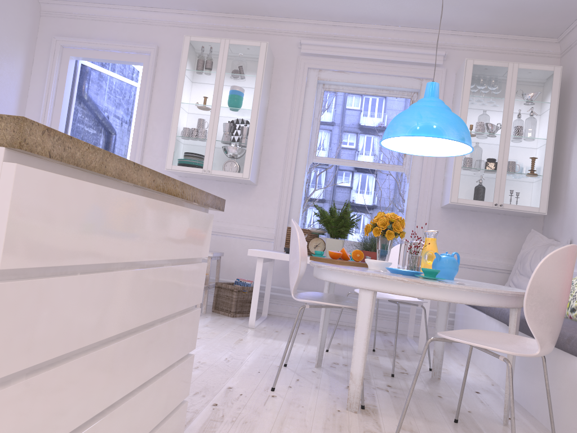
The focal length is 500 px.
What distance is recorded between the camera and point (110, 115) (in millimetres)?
5987

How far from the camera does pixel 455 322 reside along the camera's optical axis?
4.48 metres

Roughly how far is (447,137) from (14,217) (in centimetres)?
255

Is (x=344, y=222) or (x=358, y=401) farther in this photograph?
(x=344, y=222)

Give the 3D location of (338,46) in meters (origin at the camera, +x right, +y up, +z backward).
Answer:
(0.49, 1.66, -4.88)

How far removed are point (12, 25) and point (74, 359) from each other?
5.20 metres

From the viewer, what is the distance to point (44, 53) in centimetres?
535

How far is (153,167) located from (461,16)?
3.28 metres

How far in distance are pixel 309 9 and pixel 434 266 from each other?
310cm

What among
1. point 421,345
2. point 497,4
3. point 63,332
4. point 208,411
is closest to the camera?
point 63,332

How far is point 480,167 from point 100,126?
13.8ft

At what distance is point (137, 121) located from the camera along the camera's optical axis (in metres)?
5.23

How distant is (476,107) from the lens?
442 centimetres

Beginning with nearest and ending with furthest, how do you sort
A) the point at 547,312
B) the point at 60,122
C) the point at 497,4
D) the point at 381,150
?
1. the point at 547,312
2. the point at 497,4
3. the point at 381,150
4. the point at 60,122

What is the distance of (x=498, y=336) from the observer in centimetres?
209

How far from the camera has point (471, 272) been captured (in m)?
4.71

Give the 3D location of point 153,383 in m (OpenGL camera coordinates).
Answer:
(-0.36, -0.44, -1.33)

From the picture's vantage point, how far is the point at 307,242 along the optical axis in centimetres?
459

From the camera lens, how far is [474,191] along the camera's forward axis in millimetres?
4371

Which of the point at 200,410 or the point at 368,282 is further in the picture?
the point at 368,282

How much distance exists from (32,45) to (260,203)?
9.81ft

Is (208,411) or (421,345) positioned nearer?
(208,411)

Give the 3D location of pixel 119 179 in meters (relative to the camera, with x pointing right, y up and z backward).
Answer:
(-0.33, 0.07, -0.99)
